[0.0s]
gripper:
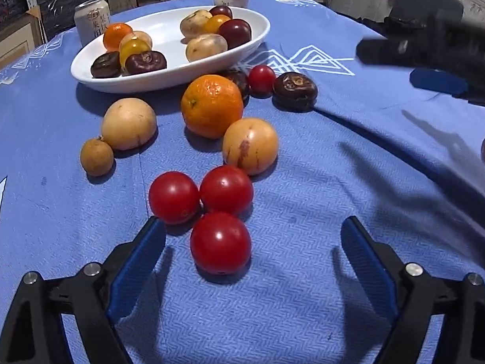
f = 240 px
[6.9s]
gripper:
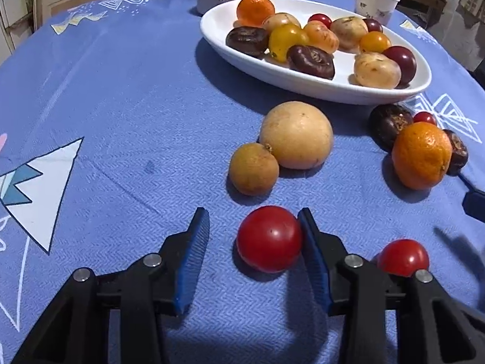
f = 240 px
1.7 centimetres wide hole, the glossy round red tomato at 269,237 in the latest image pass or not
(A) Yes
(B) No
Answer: (B)
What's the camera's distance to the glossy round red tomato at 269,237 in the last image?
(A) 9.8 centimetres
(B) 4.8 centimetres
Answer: (A)
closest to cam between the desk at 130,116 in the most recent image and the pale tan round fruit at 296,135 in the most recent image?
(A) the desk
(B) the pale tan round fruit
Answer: (B)
